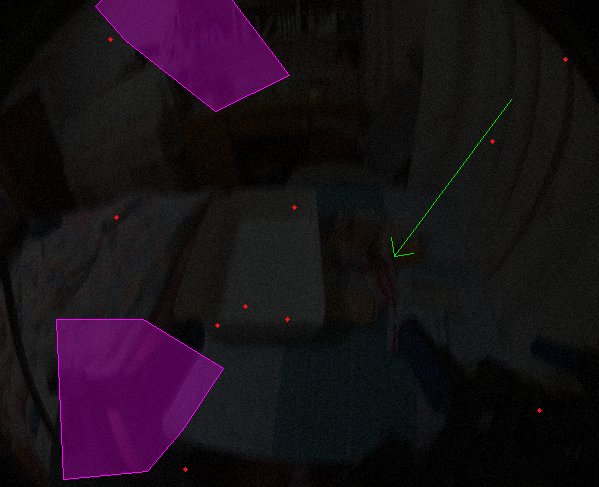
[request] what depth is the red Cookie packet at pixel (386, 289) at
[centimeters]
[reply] The camera is 42.1 centimeters from the red Cookie packet at pixel (386, 289).
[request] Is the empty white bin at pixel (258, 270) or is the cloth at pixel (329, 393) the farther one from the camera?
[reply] Probably the empty white bin.
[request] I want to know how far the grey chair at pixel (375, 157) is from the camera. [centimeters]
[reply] Roughly 89.7 centimeters.
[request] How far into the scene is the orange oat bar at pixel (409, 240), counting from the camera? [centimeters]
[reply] I'd say 42.7 centimeters.
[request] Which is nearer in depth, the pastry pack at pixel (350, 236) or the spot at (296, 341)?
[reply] The spot at (296, 341) is closer.
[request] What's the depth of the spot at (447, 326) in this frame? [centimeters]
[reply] I'd estimate 37.2 centimeters.
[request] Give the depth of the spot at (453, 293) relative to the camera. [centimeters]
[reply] Around 39.2 centimeters.
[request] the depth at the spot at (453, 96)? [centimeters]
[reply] That's 38.1 centimeters.
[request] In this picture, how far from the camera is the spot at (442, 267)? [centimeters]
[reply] Approximately 42.6 centimeters.
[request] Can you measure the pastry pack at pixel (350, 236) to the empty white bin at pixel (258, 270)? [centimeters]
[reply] It's about 20.3 centimeters.
